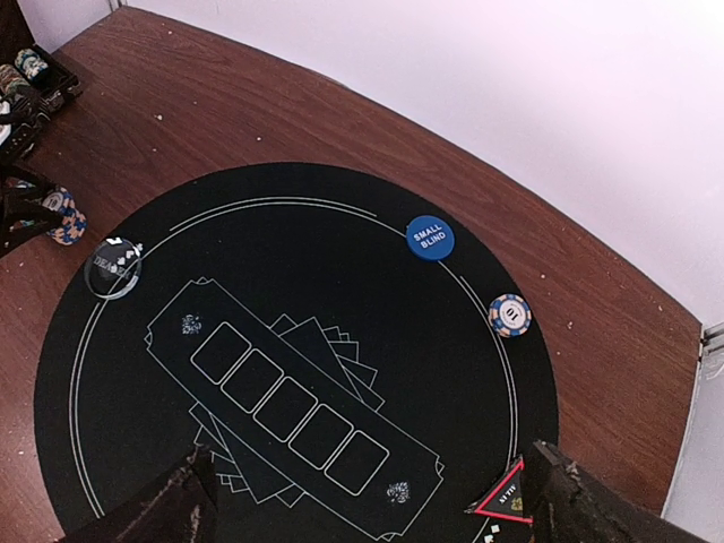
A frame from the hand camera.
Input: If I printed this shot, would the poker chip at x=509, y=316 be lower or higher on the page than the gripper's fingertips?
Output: In the shot, the poker chip at x=509, y=316 appears higher than the gripper's fingertips.
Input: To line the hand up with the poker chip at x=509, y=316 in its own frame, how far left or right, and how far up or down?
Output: Shift 12.7 centimetres right and 8.6 centimetres down.
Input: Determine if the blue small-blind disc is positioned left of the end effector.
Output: No.
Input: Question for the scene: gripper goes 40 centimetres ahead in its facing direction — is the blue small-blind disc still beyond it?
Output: No.
